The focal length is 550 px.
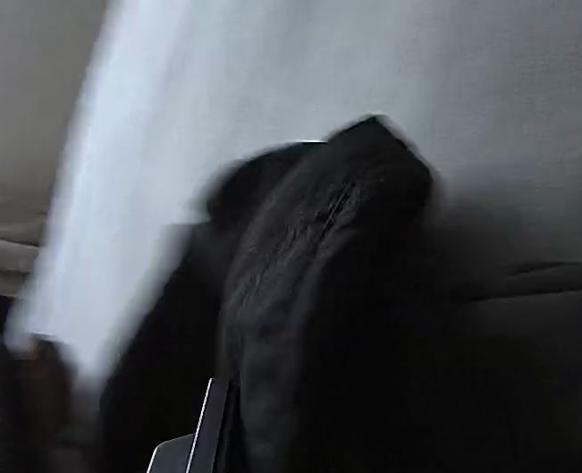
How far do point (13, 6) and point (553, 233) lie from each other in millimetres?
2305

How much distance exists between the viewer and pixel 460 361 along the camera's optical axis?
105mm

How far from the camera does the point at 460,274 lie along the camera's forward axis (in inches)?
5.73

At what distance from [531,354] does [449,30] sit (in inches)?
4.43

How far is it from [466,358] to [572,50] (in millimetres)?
83

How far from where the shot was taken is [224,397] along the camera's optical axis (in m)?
0.108

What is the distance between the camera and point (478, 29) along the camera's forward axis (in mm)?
151

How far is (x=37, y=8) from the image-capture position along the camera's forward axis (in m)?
1.919

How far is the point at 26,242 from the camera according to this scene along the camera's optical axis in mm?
1887

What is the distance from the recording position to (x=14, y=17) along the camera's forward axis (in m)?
1.895

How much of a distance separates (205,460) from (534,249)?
9.0cm

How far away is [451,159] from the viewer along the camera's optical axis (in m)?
0.159

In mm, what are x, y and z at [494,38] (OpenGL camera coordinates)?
(61, 59, -149)

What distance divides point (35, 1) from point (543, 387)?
7.605ft

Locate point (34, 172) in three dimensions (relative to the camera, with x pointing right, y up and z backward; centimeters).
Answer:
(-108.2, 27.4, -214.5)

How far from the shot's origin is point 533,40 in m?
0.135

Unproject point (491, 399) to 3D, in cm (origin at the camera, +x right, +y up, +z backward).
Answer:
(3.9, -3.1, -9.9)
